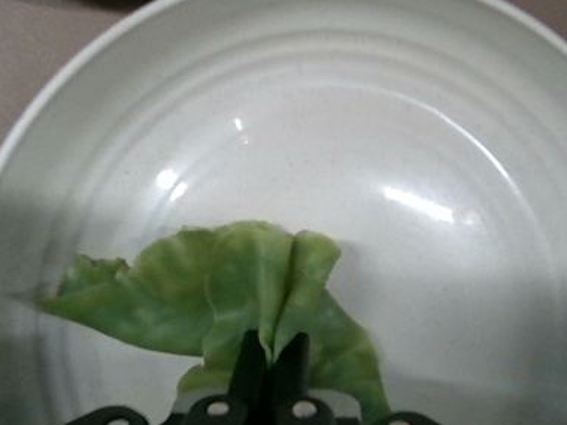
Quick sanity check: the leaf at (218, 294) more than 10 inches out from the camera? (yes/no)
No.

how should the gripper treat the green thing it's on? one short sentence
Pinch it gently, since it's soft and could tear or bruise.

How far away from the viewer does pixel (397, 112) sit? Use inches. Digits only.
6.5

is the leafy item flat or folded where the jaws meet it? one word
folded

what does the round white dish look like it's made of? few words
glossy ceramic or plastic

